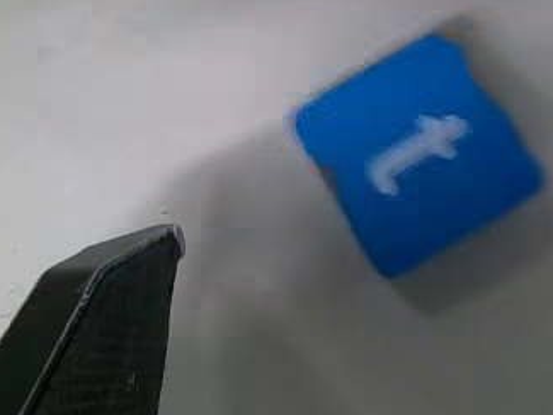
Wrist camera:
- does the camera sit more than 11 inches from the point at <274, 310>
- no
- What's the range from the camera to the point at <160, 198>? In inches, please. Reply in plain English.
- Looking through the camera, the point at <160, 198> is about 5.1 inches away.
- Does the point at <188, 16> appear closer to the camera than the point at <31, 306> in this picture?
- no
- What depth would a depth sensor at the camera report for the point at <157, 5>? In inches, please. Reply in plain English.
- The camera sees the point at <157, 5> at a depth of 5.3 inches.
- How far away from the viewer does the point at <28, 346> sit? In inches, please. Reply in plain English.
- The distance from the camera to the point at <28, 346> is 2.7 inches.
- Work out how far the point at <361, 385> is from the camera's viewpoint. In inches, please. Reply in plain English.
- The depth at the point at <361, 385> is 4.6 inches.
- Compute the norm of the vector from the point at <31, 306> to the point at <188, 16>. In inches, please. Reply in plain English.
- A straight line from the point at <31, 306> to the point at <188, 16> would be 3.1 inches long.
